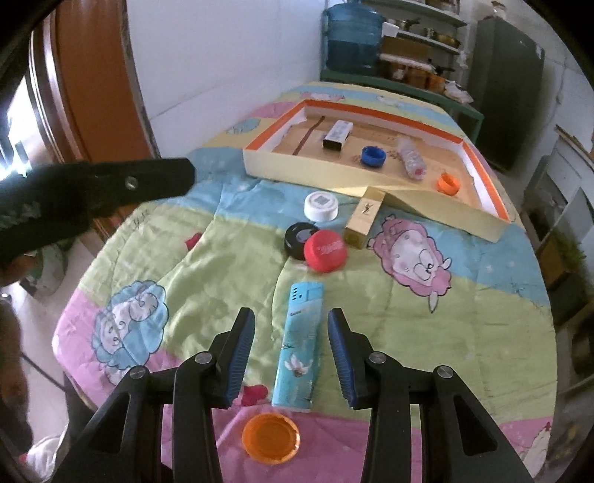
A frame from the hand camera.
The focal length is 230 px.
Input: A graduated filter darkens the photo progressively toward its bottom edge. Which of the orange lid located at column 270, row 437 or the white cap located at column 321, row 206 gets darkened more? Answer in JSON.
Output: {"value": "the orange lid"}
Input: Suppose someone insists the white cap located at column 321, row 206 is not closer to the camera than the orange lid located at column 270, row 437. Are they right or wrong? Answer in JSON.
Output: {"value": "right"}
